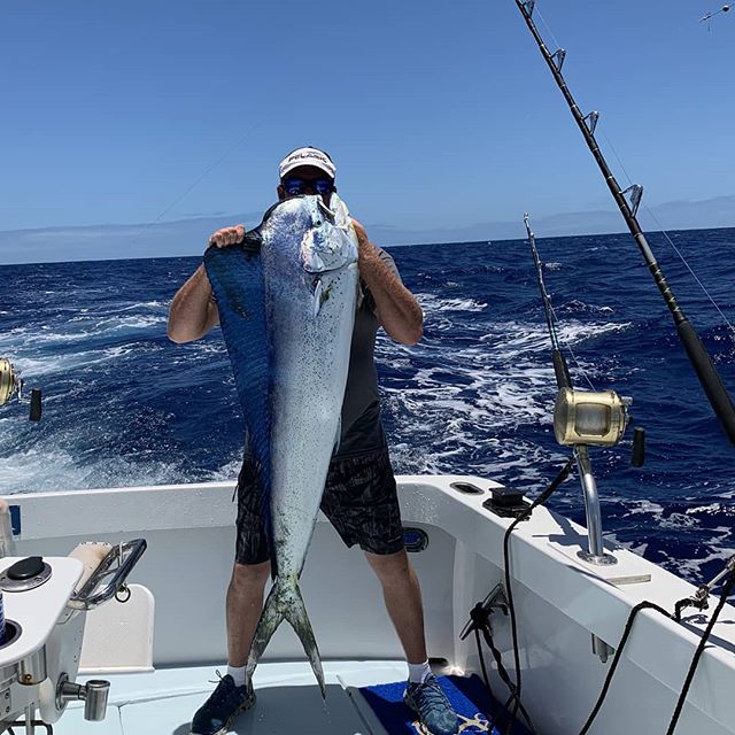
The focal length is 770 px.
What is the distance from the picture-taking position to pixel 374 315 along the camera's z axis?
2.15m

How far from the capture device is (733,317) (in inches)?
462

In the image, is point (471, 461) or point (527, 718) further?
point (471, 461)

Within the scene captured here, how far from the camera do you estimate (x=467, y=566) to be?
272 centimetres

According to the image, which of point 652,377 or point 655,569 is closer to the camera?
point 655,569

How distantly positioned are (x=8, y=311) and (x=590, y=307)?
527 inches

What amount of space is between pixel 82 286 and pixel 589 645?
25.3m

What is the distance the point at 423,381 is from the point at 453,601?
6470mm

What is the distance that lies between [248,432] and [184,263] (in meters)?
47.2

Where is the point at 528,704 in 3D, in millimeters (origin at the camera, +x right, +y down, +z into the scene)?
(497, 1037, 2381)

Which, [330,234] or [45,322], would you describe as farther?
[45,322]

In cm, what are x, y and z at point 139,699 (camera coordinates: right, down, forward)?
(-76, 111, 258)

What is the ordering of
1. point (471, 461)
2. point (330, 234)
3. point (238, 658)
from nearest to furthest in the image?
point (330, 234), point (238, 658), point (471, 461)

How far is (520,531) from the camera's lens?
228 cm

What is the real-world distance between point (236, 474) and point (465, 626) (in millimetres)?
3864

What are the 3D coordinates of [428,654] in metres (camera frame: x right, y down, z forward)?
(0.23, 1.05, 2.83)

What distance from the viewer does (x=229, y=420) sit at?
7852 millimetres

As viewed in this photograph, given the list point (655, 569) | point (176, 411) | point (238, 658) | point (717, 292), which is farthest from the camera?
point (717, 292)

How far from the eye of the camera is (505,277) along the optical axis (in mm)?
21594

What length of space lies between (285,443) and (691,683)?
1002mm

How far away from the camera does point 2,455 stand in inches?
284

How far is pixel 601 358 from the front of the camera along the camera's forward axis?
9.98m

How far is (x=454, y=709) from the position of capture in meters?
2.49
